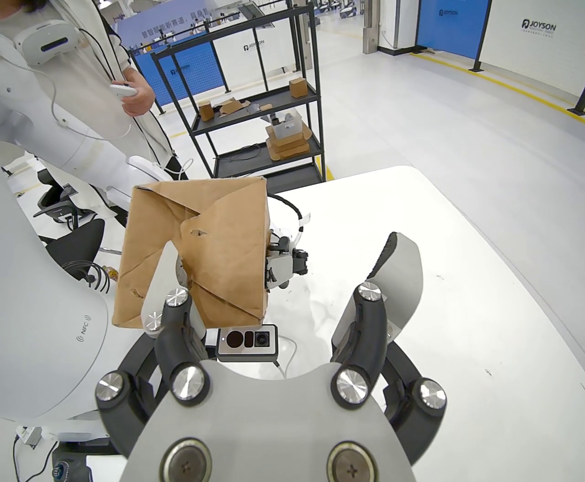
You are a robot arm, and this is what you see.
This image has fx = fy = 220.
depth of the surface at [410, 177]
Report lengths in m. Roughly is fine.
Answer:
Approximately 0.61 metres.
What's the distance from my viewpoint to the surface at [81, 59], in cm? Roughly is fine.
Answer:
That's 56 centimetres.
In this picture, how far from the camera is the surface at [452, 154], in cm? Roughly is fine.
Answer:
Looks like 159 centimetres.
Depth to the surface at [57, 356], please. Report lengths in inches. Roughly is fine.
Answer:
That's 11 inches.
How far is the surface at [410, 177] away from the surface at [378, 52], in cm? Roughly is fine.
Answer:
Roughly 457 centimetres.
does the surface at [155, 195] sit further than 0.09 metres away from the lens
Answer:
Yep.
